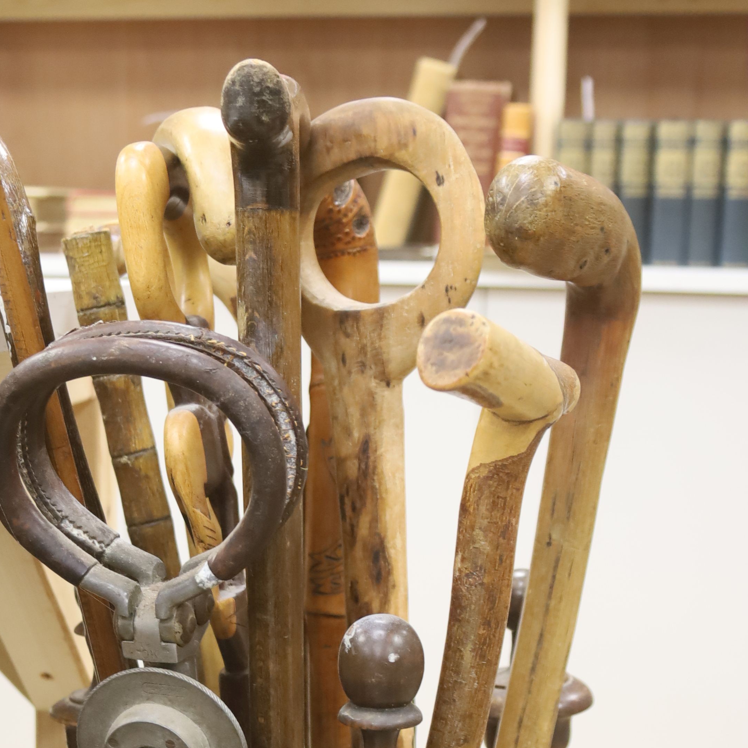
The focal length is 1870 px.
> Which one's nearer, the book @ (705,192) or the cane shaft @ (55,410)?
cane shaft
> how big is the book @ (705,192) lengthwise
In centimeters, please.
18.1
